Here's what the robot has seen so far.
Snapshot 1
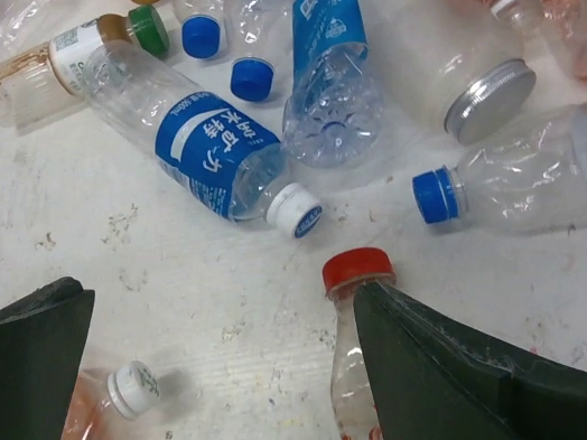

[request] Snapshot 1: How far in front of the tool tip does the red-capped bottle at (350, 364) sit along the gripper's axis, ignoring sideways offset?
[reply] 2.9 centimetres.
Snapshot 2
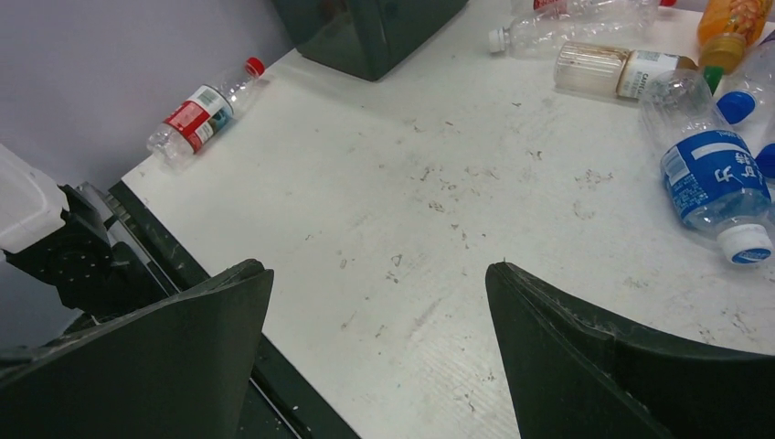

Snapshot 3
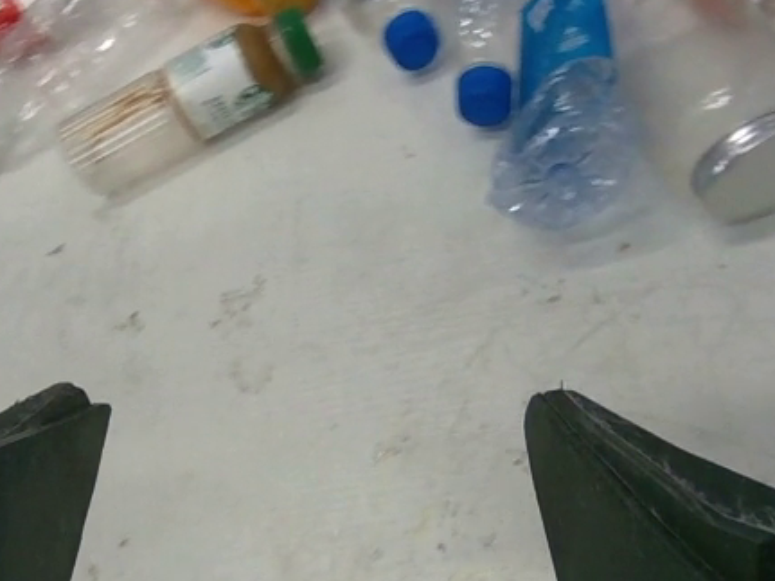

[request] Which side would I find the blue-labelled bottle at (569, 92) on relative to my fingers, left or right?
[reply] Right.
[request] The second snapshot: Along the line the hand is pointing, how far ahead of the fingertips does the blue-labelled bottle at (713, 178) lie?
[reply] 15.8 centimetres.
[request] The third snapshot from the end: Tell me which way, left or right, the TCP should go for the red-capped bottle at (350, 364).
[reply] Right.
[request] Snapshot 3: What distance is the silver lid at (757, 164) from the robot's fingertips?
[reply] 25.1 centimetres.
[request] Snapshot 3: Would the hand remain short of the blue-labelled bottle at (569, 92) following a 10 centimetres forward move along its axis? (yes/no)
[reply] Yes.
